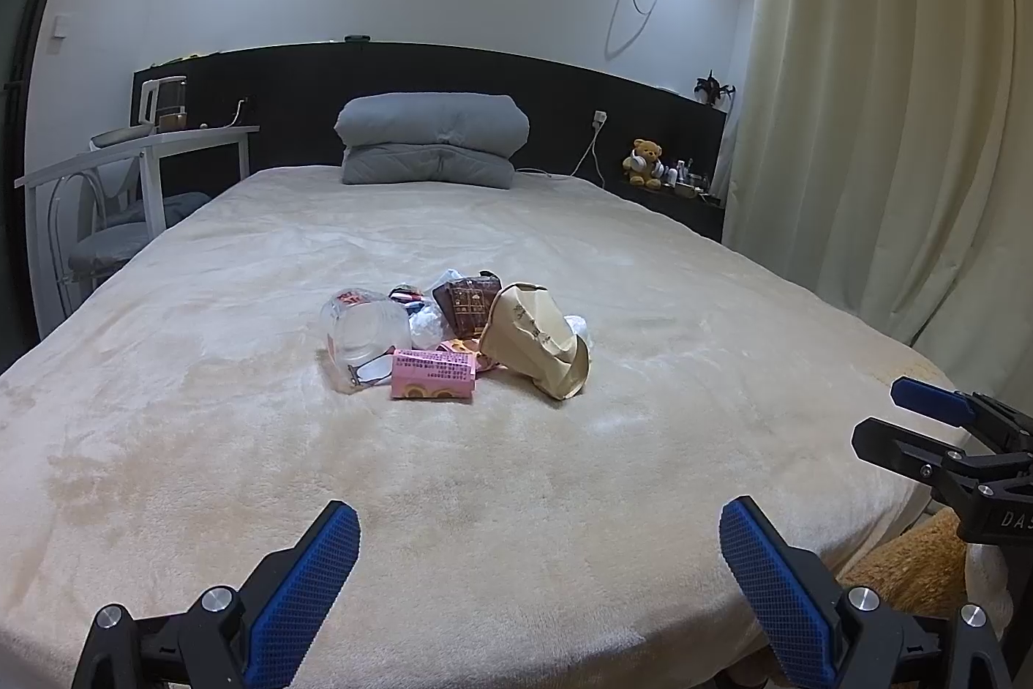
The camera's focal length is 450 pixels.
> Which is nearest the camera out of the beige bed at <541, 479> and the teddy bear at <644, 162>?
the beige bed
> Could you work out the distance between the tan paper bag at <538, 348> and the beige bed at <541, 479>? Roughly is fine. Spell it out.
four inches
> What depth does the camera see the brown packet at <469, 303> at? Roughly is fine. Spell it out.
fifteen inches
> If I'm looking through this camera, how far away is the pink carton at <434, 374>? Roughly is fine. Spell it out.
thirteen inches
> is the pink carton at <434, 374> over 3 inches wide
Answer yes or no.
no
